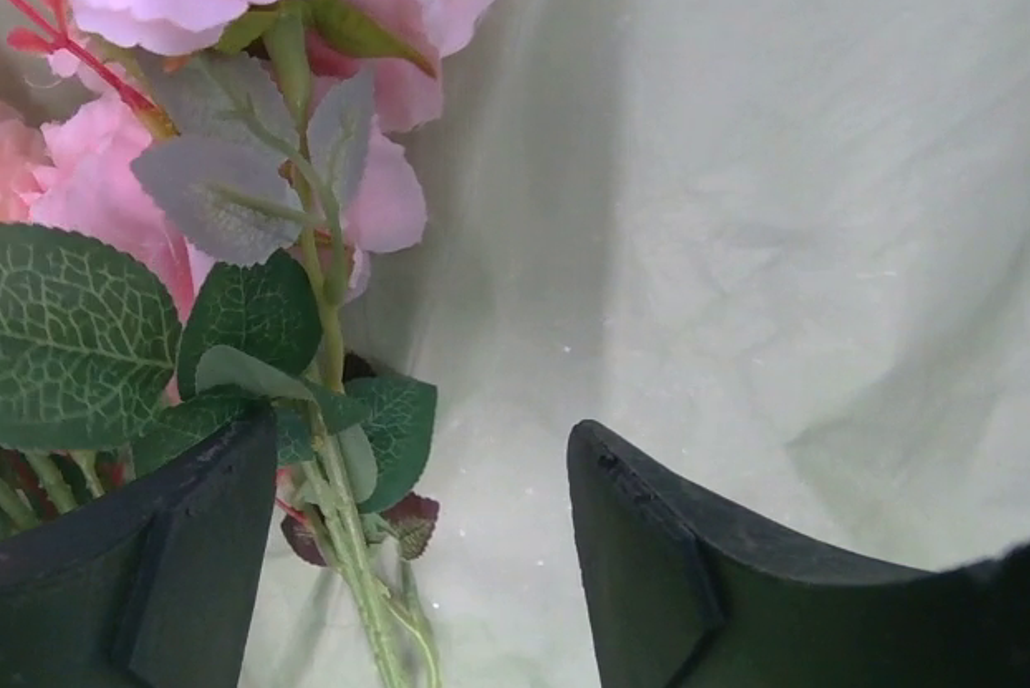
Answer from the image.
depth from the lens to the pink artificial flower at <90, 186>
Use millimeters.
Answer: 119
